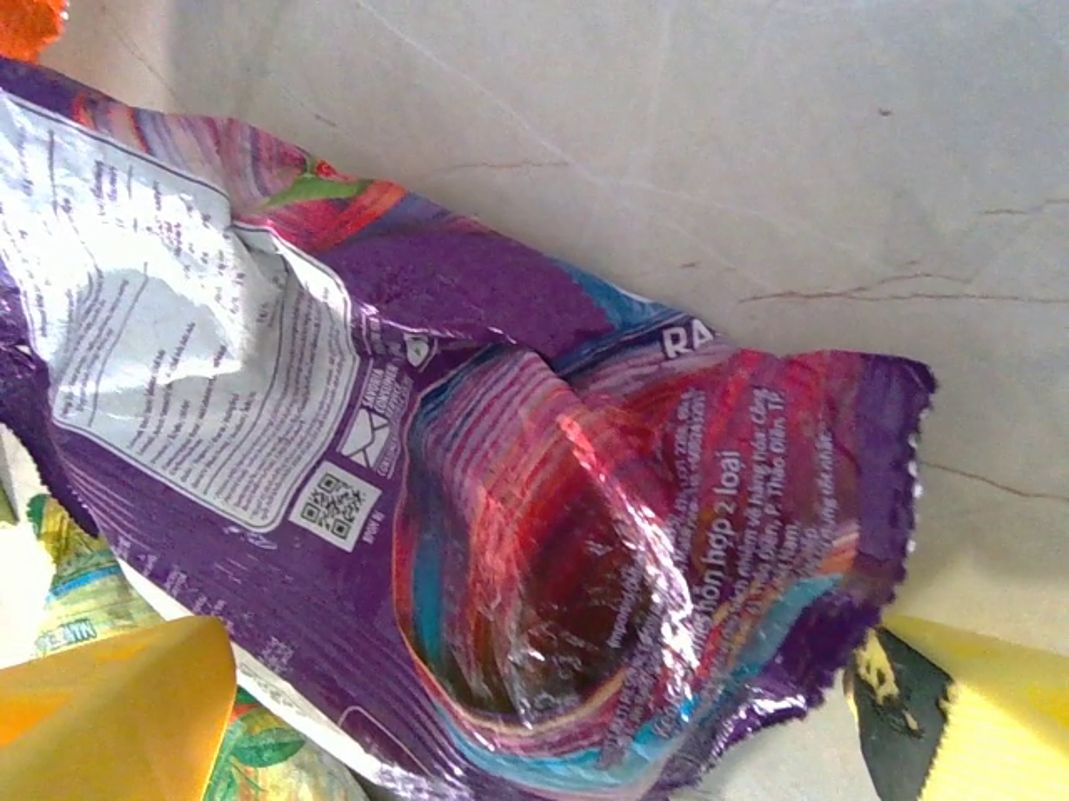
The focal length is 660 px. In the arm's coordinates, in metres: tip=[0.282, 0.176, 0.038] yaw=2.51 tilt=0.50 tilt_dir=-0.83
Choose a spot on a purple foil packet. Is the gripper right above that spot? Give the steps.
Purple foil packet: pixel (528, 538)
Spot straight below the gripper: (537, 650)
Error right in the image ≈ 0.001 m
Error up in the image ≈ 0.022 m
Image right, in the arm's axes = (cos(yaw), sin(yaw)) = (cos(2.51), sin(2.51)) = (-0.807, 0.590)
Image up, in the arm's axes = (-sin(yaw), cos(yaw)) = (-0.590, -0.807)
Move = error right · image right + error up · image up = 0.001 · (-0.807, 0.590) + 0.022 · (-0.590, -0.807) = (-0.014, -0.017) m
Target = tip + move = (0.282, 0.176) + (-0.014, -0.017) = (0.268, 0.159) m
Length of the move = √((-0.014)² + (-0.017)²) = 0.022 m
Lined up (within 0.02 m)? 0.022 ≥ 0.02, so no
